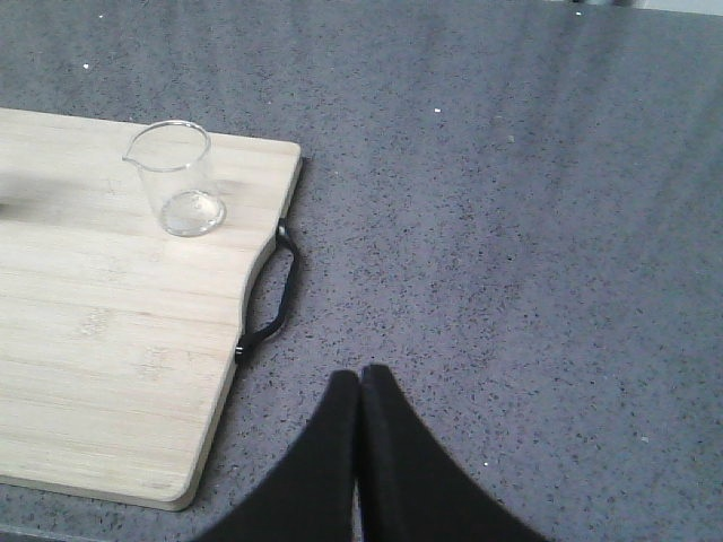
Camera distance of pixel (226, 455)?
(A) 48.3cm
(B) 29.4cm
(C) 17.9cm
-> B
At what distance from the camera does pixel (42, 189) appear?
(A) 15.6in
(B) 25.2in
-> A
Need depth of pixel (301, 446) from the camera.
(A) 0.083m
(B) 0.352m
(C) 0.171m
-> A
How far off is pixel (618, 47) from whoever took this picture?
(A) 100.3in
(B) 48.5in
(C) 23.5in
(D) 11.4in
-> C
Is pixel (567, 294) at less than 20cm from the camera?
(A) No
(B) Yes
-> A
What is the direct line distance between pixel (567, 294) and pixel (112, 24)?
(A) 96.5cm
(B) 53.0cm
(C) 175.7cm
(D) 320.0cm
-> B
